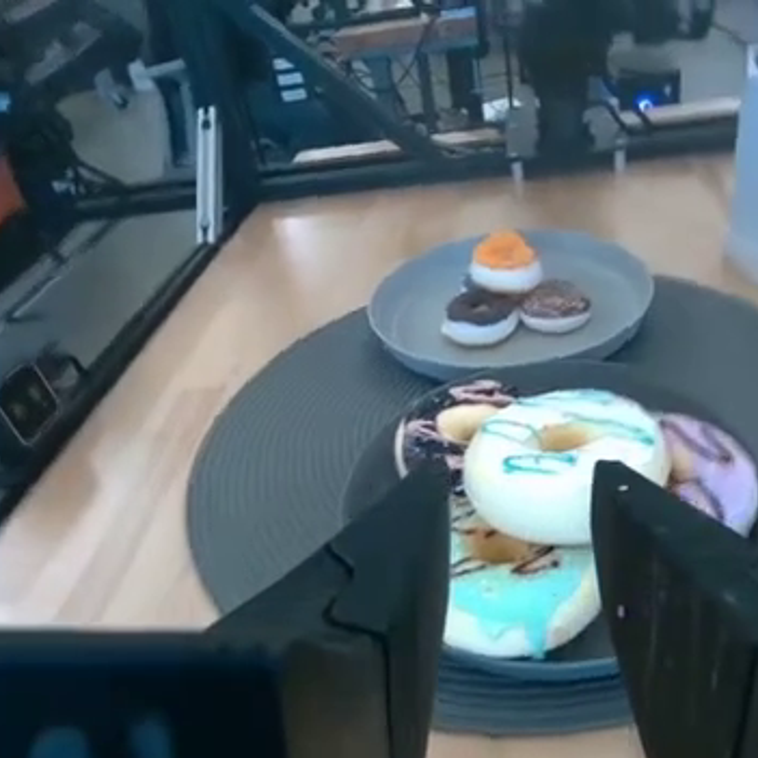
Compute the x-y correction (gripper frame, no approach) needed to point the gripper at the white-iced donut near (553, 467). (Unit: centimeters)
It's 2.7 cm to the right and 6.5 cm down in the gripper's frame.

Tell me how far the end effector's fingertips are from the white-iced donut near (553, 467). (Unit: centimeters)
The white-iced donut near (553, 467) is 15.9 cm away.

